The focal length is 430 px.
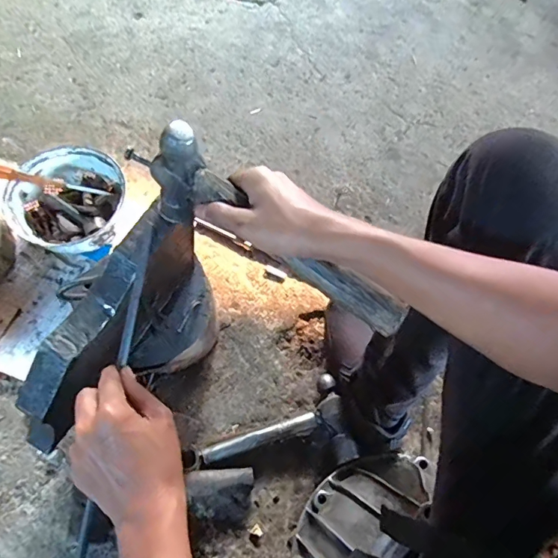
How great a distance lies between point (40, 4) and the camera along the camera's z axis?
46.38 inches

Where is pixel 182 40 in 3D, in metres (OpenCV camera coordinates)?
(-0.262, -0.647, 1.155)

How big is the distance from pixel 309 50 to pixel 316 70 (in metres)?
0.083

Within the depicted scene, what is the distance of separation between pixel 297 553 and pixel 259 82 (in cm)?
102.5

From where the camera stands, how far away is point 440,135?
1028mm

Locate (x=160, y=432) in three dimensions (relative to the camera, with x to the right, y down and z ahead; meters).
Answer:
(-0.098, 0.127, 0.351)

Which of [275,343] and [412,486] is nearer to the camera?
[412,486]

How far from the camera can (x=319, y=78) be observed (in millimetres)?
1111

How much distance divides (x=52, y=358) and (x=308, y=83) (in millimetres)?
948

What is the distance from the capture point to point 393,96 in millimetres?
1093

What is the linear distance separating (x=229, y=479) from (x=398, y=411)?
277 mm

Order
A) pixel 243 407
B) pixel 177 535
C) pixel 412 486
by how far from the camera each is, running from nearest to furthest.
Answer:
pixel 177 535 < pixel 412 486 < pixel 243 407

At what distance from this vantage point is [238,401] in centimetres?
74.0

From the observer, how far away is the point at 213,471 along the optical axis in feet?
2.172

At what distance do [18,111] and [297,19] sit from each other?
0.775 meters

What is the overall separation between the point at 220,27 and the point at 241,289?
0.813 meters

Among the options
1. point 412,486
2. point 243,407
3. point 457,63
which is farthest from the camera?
point 457,63

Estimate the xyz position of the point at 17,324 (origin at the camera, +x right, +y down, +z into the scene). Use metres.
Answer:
(-0.472, 0.082, 0.770)

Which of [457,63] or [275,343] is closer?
[275,343]

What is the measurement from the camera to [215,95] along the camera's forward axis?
1072mm

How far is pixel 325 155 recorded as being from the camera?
987 millimetres

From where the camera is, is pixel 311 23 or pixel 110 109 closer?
pixel 110 109

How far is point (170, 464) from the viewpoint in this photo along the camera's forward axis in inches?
13.44
